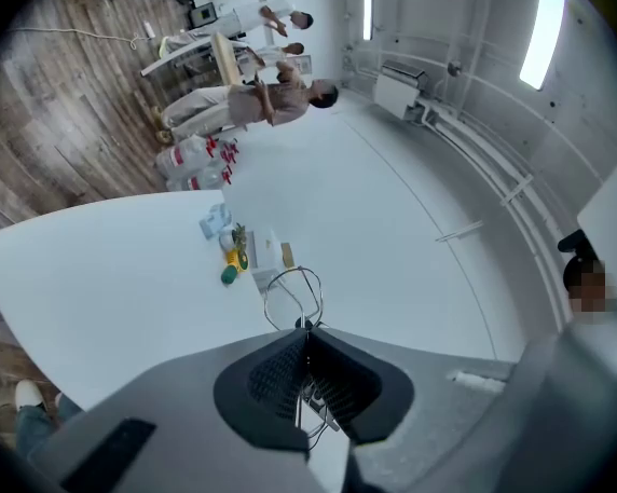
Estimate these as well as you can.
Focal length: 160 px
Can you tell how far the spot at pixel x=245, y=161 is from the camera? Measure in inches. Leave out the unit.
76.5
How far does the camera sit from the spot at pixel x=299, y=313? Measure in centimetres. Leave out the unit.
102.5
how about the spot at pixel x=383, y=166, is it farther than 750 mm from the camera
Yes
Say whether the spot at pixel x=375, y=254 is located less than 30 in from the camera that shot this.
No
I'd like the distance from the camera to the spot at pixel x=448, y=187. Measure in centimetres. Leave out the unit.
152.6
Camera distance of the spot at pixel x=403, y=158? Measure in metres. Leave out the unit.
1.818
